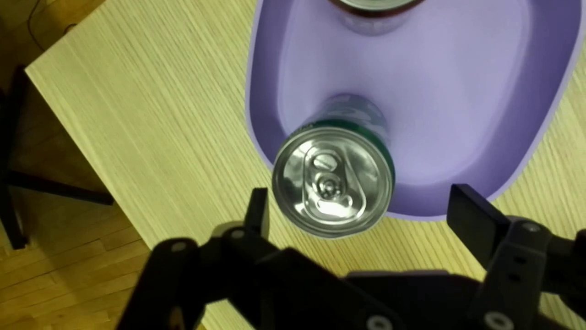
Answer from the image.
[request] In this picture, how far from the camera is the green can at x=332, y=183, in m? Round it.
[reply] Depth: 0.15 m.
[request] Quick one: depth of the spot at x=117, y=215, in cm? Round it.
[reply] I'd say 124 cm.
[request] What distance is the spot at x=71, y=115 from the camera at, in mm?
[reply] I'd estimate 290 mm.
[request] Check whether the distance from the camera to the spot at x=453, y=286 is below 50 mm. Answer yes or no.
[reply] no
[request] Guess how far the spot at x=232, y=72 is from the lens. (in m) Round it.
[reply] 0.25 m.
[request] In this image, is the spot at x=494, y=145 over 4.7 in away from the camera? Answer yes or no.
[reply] yes
